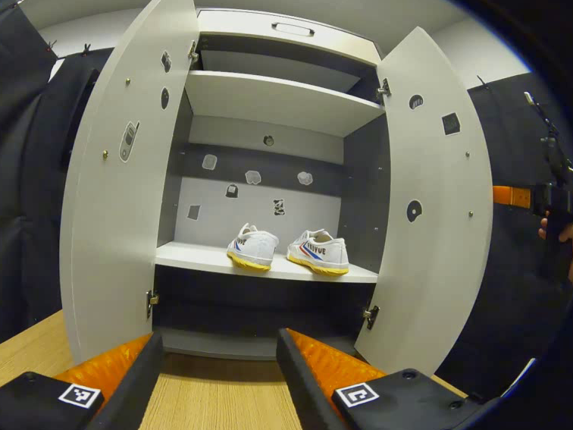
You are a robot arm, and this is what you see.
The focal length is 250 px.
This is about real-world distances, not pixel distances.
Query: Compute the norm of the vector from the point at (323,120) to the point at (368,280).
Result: 503 mm
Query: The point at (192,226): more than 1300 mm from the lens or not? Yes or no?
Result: no
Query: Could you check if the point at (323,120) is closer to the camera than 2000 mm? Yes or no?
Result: yes
